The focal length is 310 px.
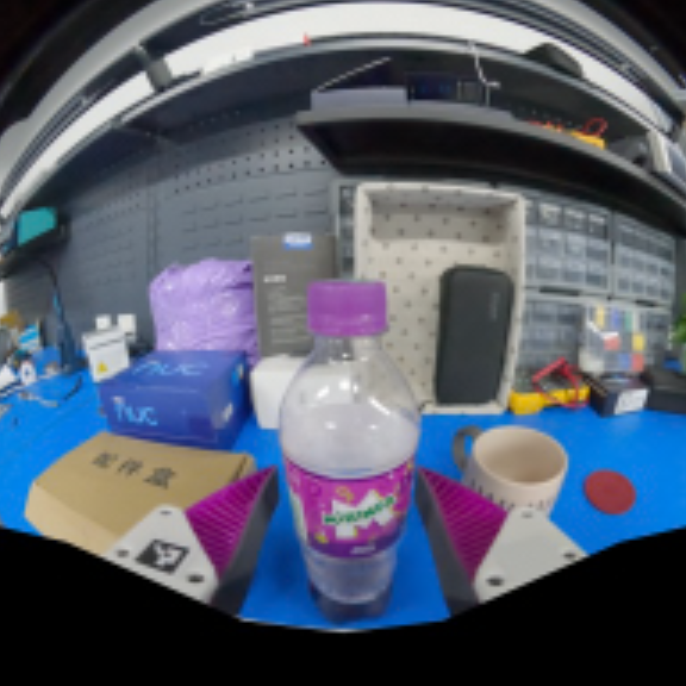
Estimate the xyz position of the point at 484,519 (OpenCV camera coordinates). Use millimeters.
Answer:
(52, 65, 94)

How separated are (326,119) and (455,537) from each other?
44.3cm

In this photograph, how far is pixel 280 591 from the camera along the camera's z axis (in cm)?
19.2

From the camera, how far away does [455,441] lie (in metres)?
0.315

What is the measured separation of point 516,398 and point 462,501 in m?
0.396

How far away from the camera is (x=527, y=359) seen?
0.521 meters

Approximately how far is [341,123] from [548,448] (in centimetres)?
46.1

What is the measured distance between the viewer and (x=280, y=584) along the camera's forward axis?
200mm

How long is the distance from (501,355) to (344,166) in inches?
19.82

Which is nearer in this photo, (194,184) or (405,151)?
(405,151)

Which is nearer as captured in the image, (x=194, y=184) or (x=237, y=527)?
(x=237, y=527)

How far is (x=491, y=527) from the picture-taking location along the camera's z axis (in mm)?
87

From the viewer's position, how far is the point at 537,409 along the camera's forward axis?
0.441 meters

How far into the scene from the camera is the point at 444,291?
0.425 m

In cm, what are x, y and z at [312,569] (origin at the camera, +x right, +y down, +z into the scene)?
(-1.7, 12.6, 14.0)

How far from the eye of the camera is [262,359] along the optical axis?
486 mm

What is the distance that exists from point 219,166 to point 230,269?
0.380 m

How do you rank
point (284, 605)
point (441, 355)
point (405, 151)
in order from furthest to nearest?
1. point (405, 151)
2. point (441, 355)
3. point (284, 605)

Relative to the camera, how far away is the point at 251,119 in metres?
0.607

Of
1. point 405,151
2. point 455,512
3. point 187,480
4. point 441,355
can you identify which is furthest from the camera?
point 405,151

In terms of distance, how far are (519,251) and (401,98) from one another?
0.950 feet

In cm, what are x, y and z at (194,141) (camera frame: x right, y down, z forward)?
(-40.1, -54.9, 63.9)

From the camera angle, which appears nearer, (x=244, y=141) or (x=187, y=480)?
(x=187, y=480)
